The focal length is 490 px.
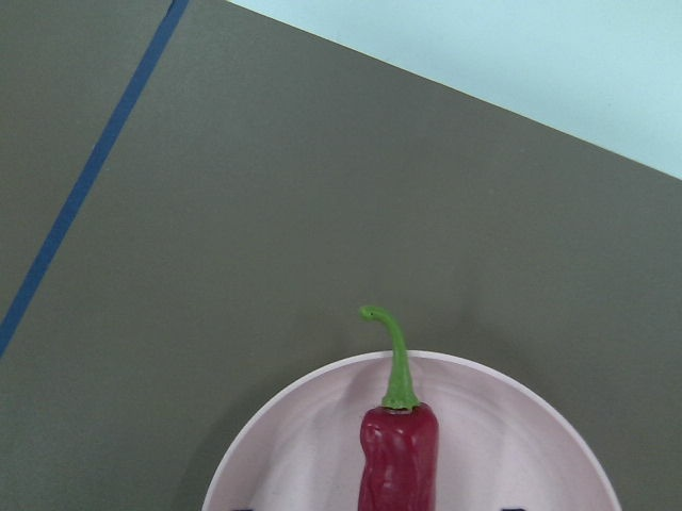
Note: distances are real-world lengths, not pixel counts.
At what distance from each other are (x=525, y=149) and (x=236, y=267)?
173 mm

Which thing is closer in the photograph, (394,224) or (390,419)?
(390,419)

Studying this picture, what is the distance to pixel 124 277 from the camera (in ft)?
0.933

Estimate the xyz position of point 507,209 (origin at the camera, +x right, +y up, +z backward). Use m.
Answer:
(0.090, 0.026, -0.267)

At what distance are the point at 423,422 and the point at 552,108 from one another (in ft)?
0.864

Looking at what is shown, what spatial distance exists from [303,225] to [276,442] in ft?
0.381

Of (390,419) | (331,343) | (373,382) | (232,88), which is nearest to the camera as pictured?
(390,419)

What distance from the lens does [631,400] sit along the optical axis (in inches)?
9.80

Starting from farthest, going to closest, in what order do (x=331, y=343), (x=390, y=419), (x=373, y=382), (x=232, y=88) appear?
1. (x=232, y=88)
2. (x=331, y=343)
3. (x=373, y=382)
4. (x=390, y=419)

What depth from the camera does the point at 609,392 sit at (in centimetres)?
25.1

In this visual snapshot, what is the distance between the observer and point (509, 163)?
0.884 ft

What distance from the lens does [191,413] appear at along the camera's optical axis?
0.271 meters

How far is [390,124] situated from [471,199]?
62 mm

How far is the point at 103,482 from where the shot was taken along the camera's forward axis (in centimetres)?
27.0

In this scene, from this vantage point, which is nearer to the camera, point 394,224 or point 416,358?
point 416,358

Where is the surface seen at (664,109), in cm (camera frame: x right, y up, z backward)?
(23.5, 10.8, -35.8)

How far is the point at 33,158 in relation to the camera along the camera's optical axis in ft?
0.986

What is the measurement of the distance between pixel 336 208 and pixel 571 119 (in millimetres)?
205

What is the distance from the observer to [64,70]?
0.306m

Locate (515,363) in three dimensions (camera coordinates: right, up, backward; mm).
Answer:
(91, -55, -257)

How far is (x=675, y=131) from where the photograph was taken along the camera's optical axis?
0.356 meters
